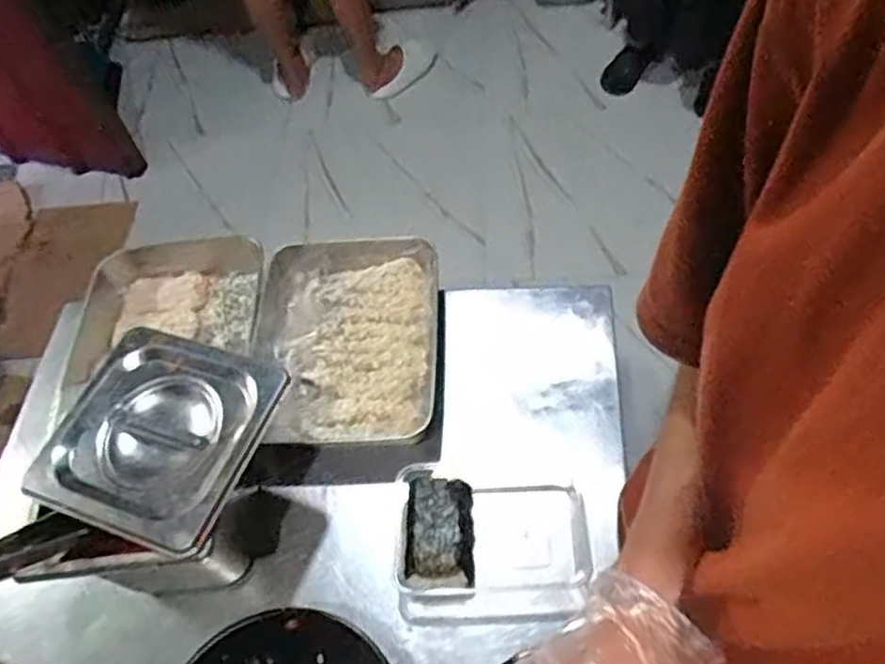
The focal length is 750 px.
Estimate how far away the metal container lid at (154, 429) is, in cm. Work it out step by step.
Edges: (200, 344), (105, 532)
True size ≈ 17.0 cm
Size in pixels = √((200 − 105)² + (532 − 344)²) = 211 px
Depth = focal length × true size ÷ size in pixels = 750 × 17.0 ÷ 211 = 60.4 cm
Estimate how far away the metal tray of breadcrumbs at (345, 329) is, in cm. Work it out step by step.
Edges: (345, 241), (345, 444)
True size ≈ 21.6 cm
Size in pixels = 444 − 241 = 203 px
Depth = focal length × true size ÷ size in pixels = 750 × 21.6 ÷ 203 = 79.8 cm
